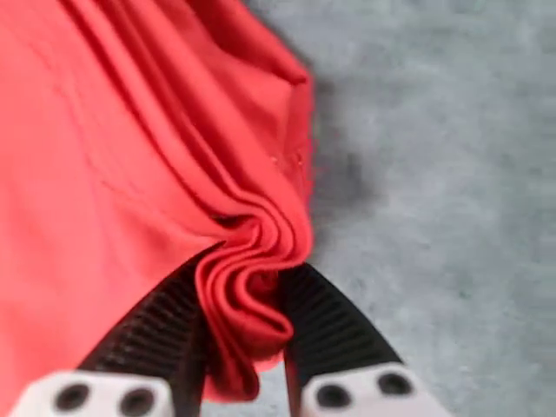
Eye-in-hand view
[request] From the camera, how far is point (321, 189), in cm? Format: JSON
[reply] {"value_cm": 12.2}
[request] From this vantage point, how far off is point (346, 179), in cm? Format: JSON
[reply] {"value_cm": 12.0}
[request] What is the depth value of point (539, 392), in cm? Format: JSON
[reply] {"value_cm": 15.9}
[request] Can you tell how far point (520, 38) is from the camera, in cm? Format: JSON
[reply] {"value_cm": 9.9}
